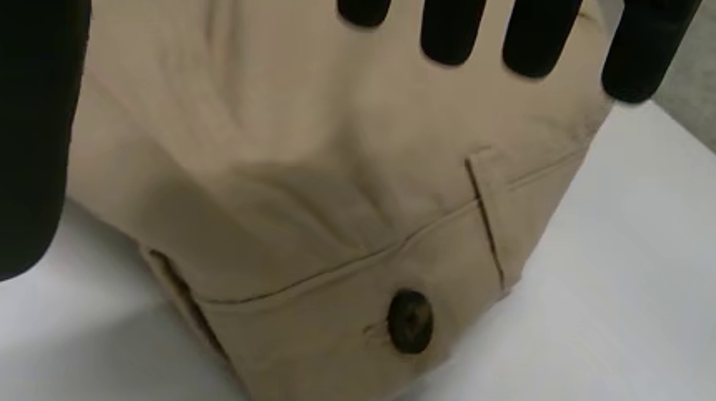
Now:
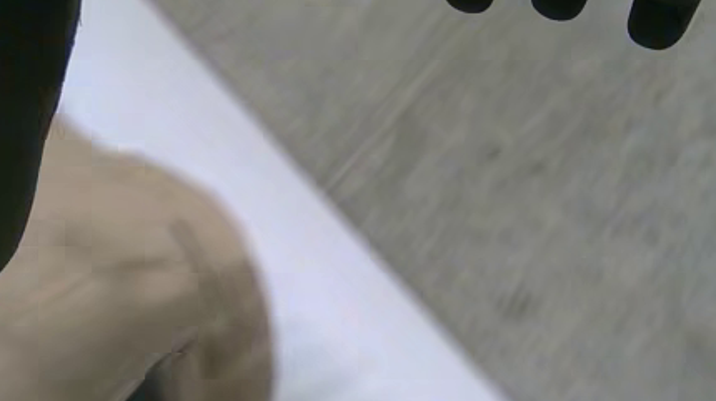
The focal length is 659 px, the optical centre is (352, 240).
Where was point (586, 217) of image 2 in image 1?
out of view
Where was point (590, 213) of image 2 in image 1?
out of view
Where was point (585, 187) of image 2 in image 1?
out of view
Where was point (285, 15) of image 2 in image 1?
out of view
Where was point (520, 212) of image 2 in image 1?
out of view
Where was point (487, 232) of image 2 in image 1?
out of view
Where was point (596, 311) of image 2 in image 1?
out of view
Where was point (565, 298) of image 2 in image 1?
out of view
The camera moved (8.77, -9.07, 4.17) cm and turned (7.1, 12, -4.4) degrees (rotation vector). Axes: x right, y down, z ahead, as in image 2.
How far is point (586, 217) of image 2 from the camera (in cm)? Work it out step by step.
Same point in image 1: out of view, so can't triangulate
Depth ≈ 56.6 cm
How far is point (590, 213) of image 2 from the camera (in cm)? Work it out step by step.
Same point in image 1: out of view, so can't triangulate
Depth ≈ 56.5 cm
